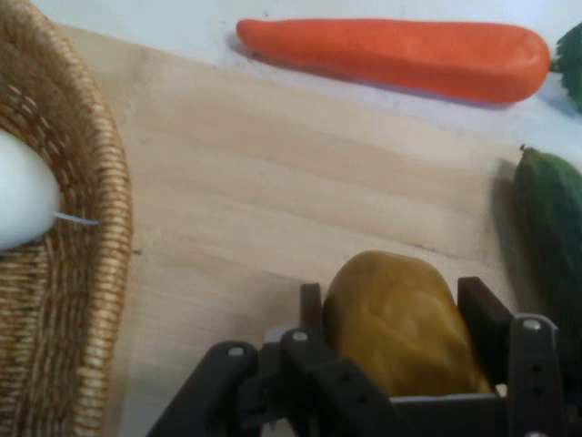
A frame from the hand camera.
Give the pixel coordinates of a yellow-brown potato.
400,319

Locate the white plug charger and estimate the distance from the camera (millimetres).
I don't see the white plug charger anywhere in the frame.

